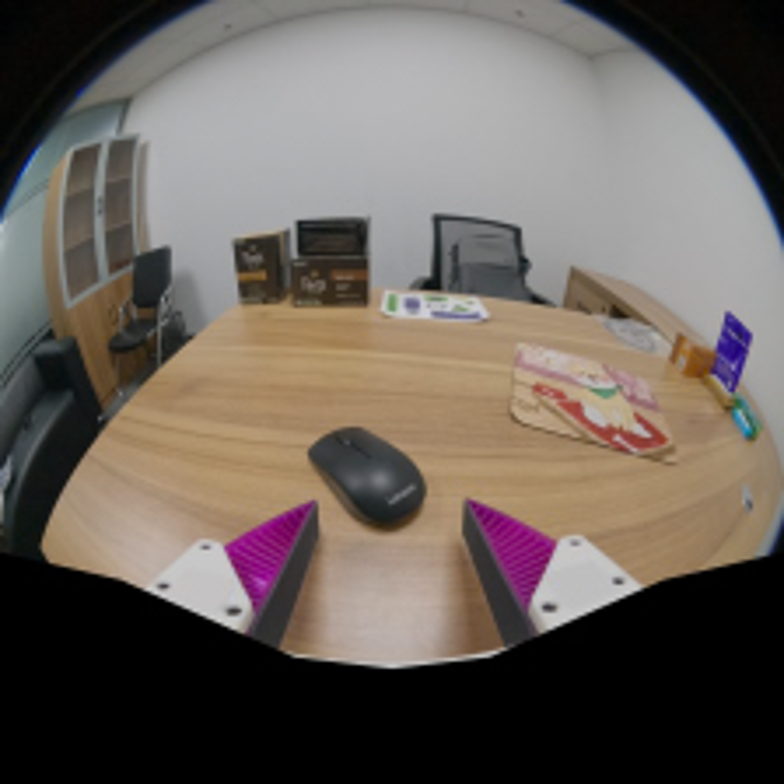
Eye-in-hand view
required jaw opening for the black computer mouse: 6.0 centimetres
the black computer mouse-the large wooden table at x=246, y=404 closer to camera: the black computer mouse
